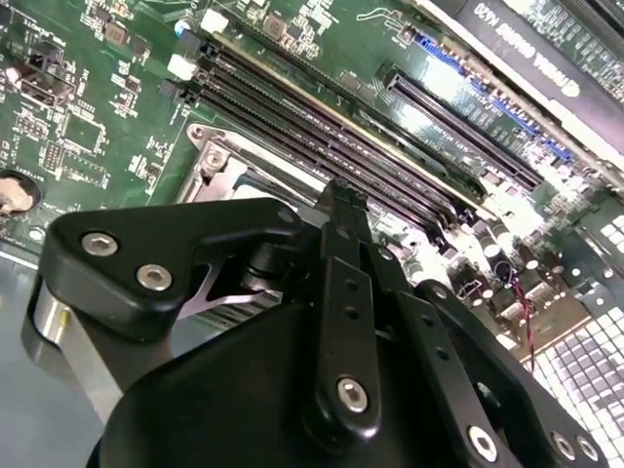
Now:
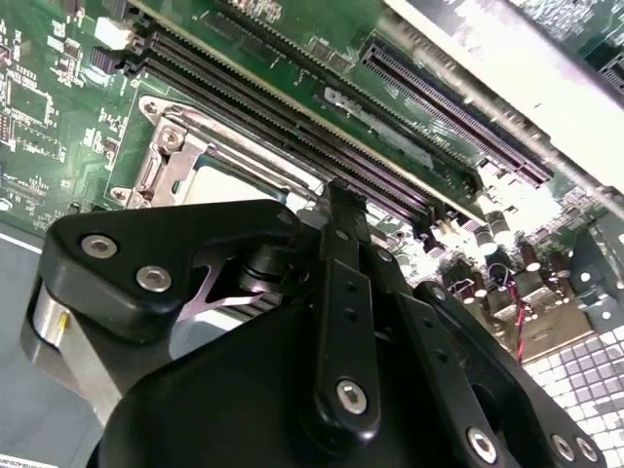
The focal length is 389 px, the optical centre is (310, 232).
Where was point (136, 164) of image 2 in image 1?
[175, 188]
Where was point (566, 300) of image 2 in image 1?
[563, 294]
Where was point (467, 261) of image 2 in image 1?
[473, 266]
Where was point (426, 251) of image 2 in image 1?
[441, 253]
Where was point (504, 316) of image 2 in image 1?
[509, 315]
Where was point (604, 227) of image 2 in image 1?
[587, 225]
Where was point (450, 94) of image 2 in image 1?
[458, 113]
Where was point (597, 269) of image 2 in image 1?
[585, 264]
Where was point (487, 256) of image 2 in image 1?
[490, 259]
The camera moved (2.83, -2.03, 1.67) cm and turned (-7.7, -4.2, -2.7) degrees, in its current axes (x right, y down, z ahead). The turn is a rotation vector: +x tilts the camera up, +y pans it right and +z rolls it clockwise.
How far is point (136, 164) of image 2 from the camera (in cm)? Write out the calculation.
Match in image 1: (175, 188)
Lens distortion: small
Corrected for the turn = (175, 188) rotated by (7.7, 4.2, 2.7) degrees = (207, 130)
Parallax in x = 207 - 136 = 71 px
Pixels from centre = 207 - 310 = -103 px
Depth = (focal length * move right - pixels from centre * move ahead) / parallax = (389 * 2.83 - (-103) * 1.67) / 71 = (1100.87 - (-172.01)) / 71 = 1272.88 / 71 = 17.9 cm
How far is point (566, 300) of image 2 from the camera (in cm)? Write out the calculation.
Match in image 1: (563, 294)
Lens distortion: small
Corrected for the turn = (563, 294) rotated by (7.7, 4.2, 2.7) degrees = (599, 256)
Parallax in y = 256 - 300 = -44 px
Pixels from centre = 256 - 232 = 24 px
Depth = (focal length * move down - pixels from centre * move ahead) / parallax = (389 * (-2.03) - 24 * 1.67) / (-44) = (-789.67 - 40.08) / (-44) = -829.75 / (-44) = 18.9 cm
